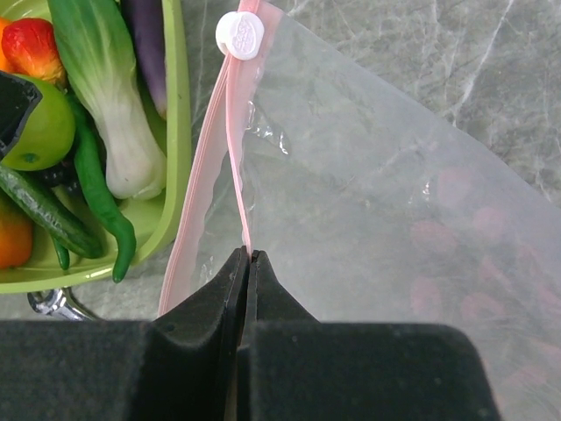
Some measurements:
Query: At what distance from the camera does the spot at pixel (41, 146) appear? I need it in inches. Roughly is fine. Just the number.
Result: 12
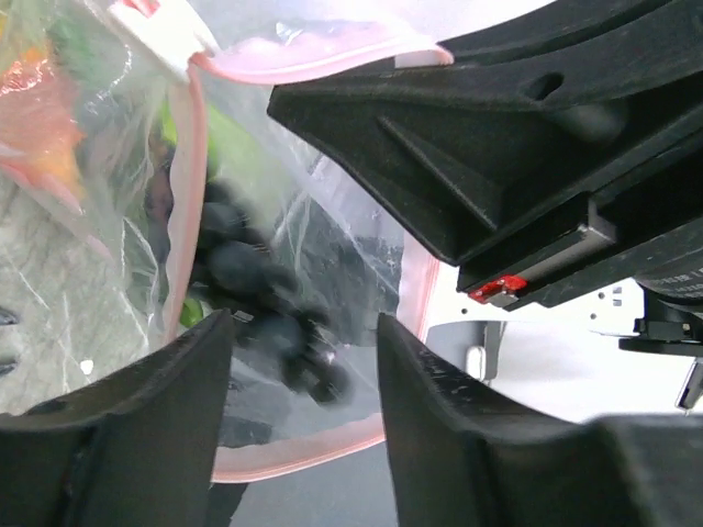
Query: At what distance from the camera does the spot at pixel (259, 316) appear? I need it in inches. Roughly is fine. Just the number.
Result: 8
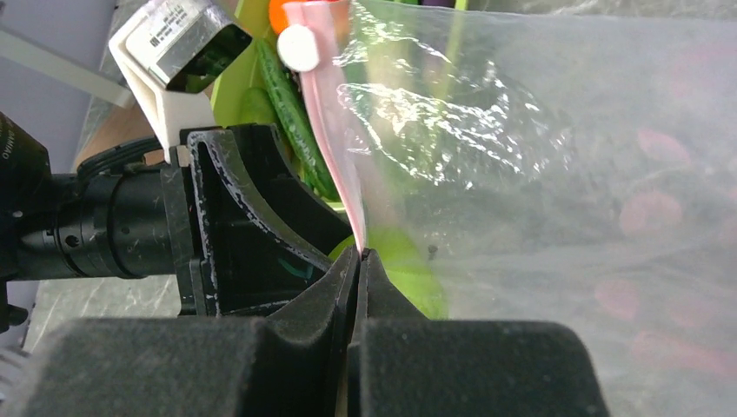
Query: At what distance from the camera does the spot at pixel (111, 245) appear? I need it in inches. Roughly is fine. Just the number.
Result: 7
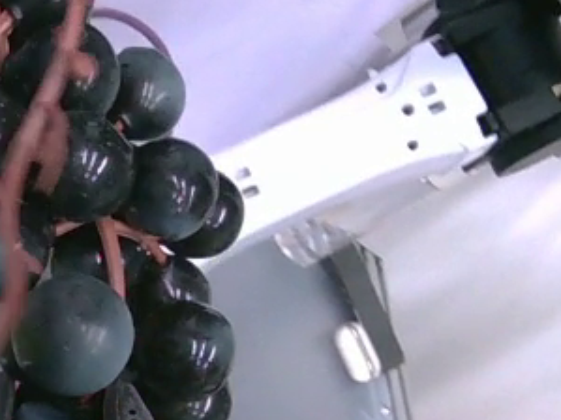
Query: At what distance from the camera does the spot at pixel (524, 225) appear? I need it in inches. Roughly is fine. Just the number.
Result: 53
